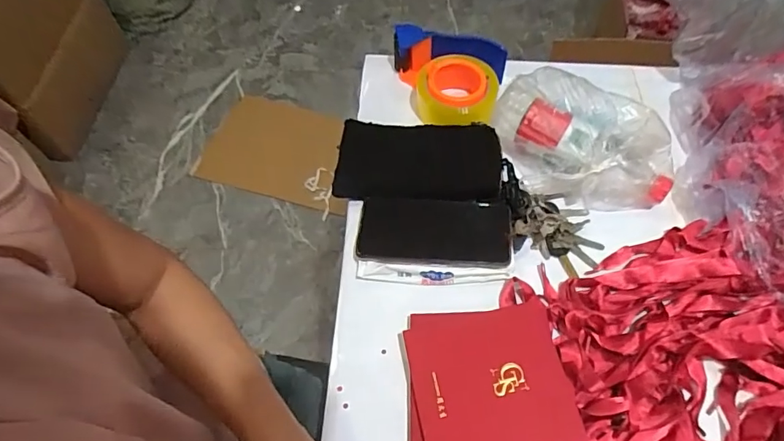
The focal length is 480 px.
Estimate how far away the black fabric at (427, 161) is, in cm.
58.4
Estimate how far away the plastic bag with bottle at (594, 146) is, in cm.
58.7
